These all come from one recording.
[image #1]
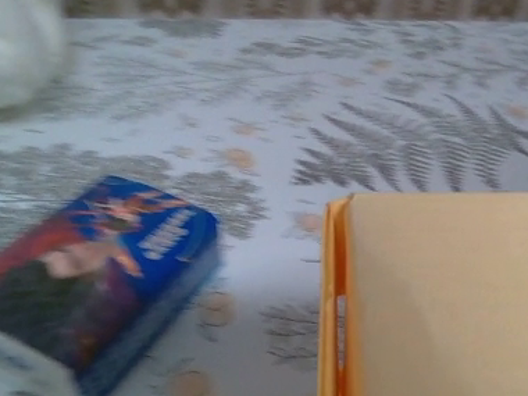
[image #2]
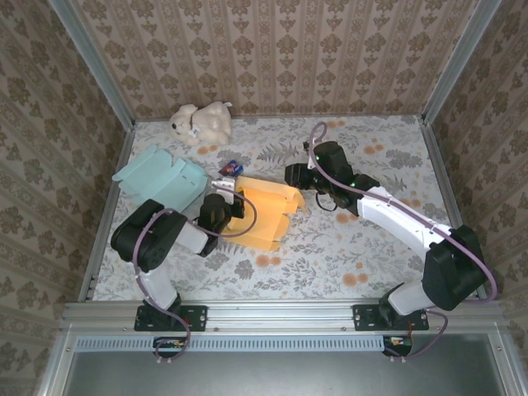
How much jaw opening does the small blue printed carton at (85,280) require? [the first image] roughly 7.3 centimetres
